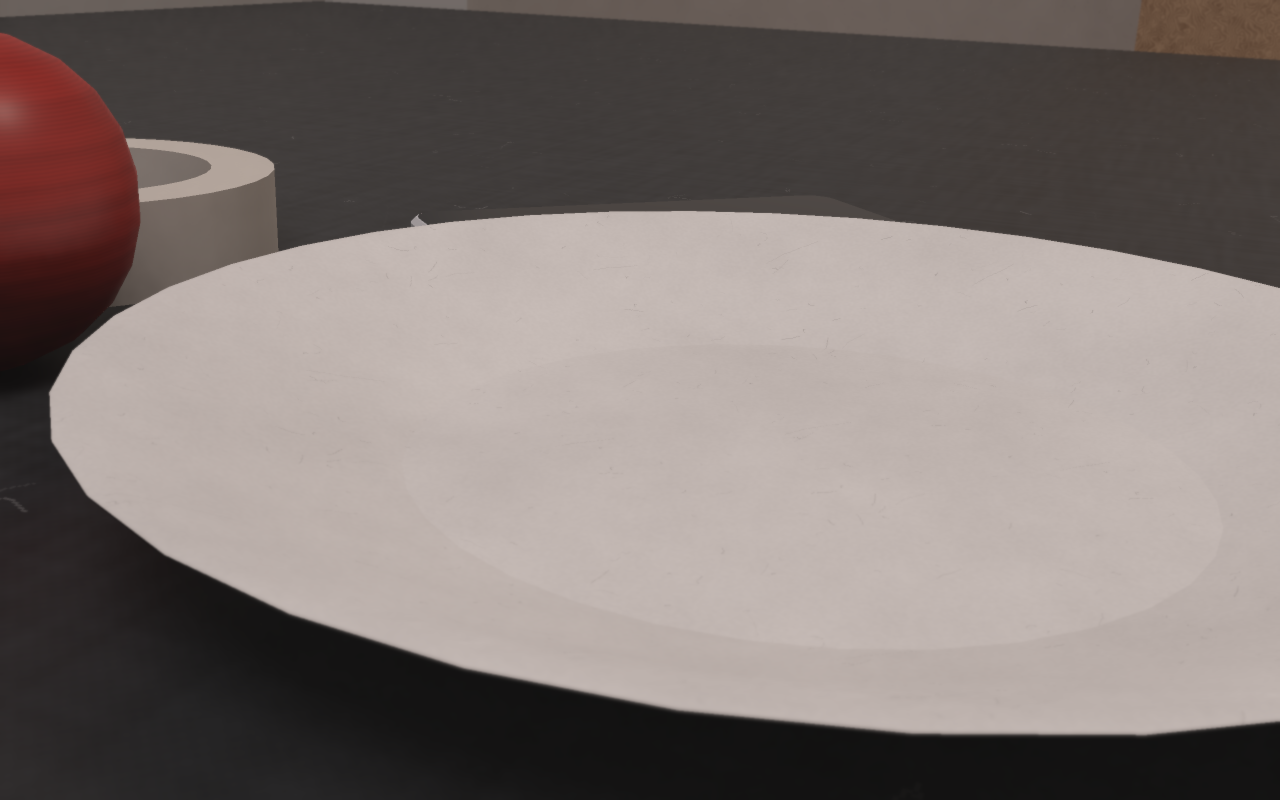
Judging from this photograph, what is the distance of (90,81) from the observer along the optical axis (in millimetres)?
752

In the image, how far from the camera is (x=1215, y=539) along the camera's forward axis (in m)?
0.208

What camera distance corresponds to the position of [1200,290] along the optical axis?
0.946 feet

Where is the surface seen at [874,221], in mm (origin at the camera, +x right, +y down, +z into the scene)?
(57, -43, 334)

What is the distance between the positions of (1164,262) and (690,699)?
0.715 feet

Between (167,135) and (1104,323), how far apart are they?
0.424 metres

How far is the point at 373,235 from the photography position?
0.980ft

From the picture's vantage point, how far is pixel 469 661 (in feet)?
0.417

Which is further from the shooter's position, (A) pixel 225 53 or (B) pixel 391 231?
(A) pixel 225 53

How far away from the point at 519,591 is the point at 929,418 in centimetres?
10.6

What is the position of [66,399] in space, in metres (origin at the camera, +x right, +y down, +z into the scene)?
(-0.079, 0.000, 0.191)

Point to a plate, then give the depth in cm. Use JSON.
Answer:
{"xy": [727, 463], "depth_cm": 23.0}

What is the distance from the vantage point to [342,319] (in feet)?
0.877

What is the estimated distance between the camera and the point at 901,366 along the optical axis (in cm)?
28.7

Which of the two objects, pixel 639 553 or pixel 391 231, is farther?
pixel 391 231

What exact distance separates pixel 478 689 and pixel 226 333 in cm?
10.4

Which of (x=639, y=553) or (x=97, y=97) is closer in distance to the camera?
(x=639, y=553)

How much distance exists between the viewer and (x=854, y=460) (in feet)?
0.767
